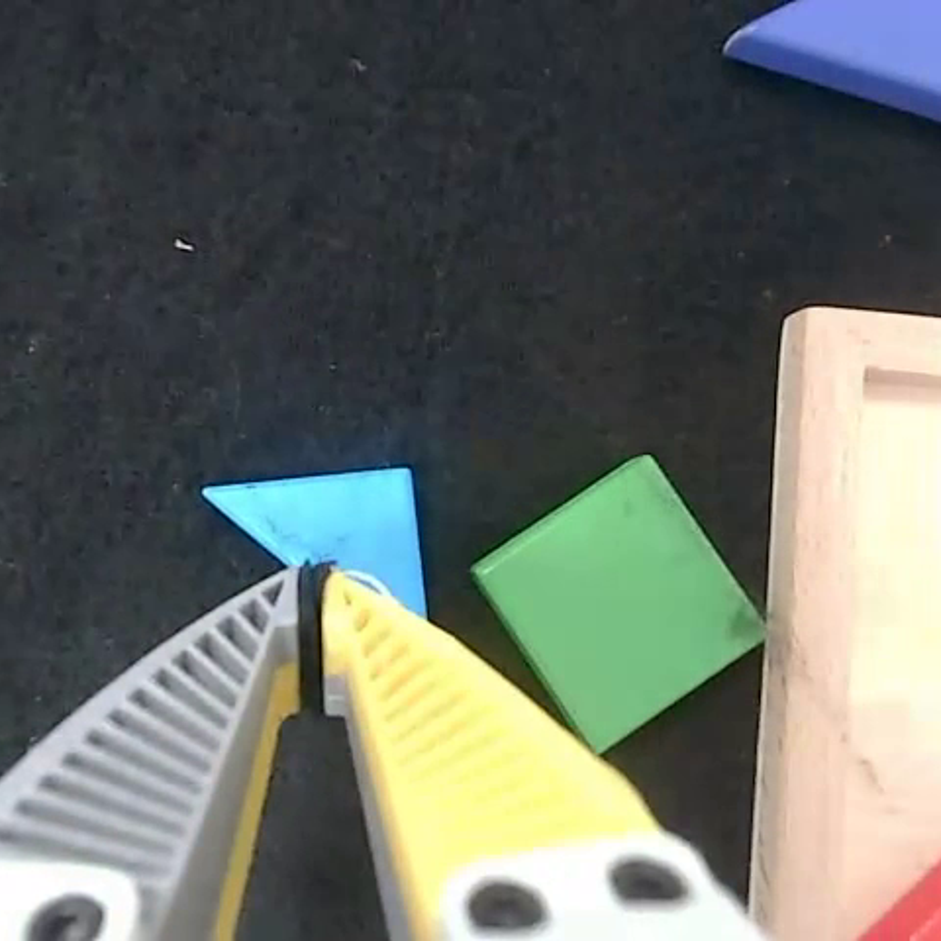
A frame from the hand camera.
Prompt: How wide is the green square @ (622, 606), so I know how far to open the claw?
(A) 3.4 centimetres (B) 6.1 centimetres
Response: A

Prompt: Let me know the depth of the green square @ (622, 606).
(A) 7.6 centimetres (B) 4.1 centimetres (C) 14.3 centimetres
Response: C

